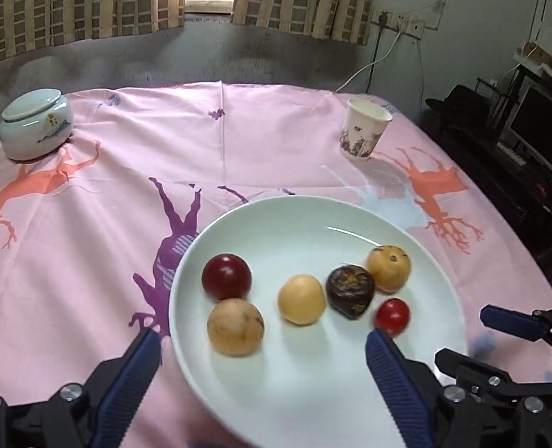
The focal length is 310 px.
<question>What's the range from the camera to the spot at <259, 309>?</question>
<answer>Around 24.7 cm.</answer>
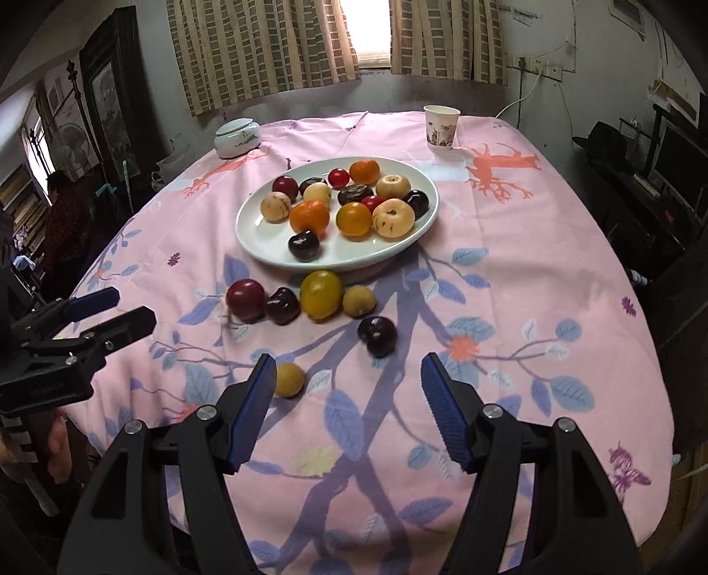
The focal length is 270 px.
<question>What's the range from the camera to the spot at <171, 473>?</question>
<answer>Around 14.0 cm.</answer>
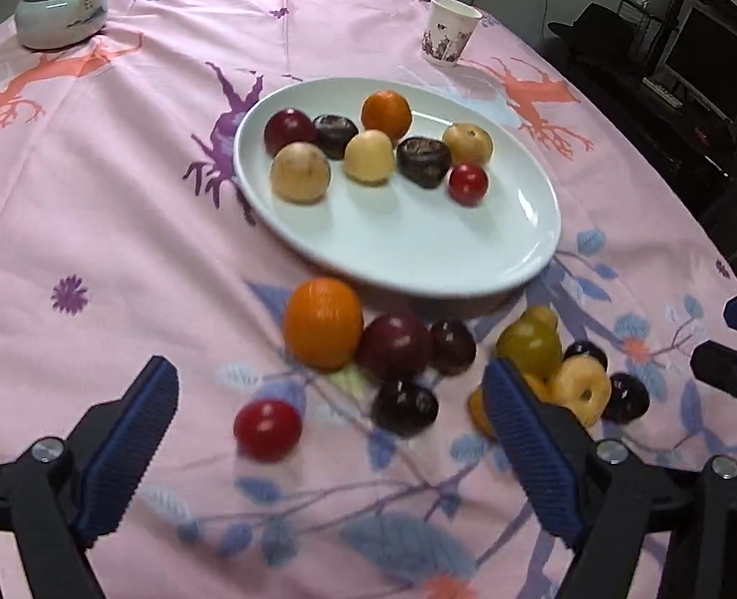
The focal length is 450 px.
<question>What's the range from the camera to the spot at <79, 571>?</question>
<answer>Around 4.5 cm.</answer>
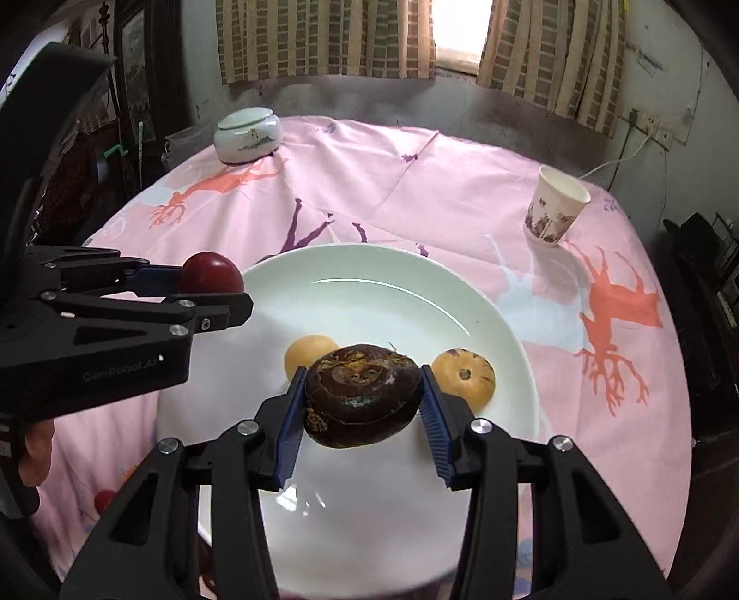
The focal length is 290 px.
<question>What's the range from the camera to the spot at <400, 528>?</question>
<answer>Around 12.9 cm.</answer>
